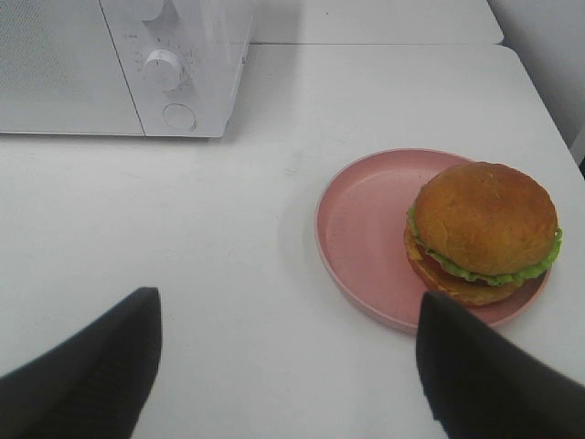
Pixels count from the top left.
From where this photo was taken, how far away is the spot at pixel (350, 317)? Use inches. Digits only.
15.0
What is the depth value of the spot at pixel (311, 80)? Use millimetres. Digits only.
628
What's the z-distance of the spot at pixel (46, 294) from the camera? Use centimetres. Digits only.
41.0
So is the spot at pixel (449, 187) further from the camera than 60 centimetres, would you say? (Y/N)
N
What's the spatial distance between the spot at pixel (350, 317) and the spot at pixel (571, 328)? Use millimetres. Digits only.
177
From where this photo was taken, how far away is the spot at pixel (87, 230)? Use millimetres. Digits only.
457
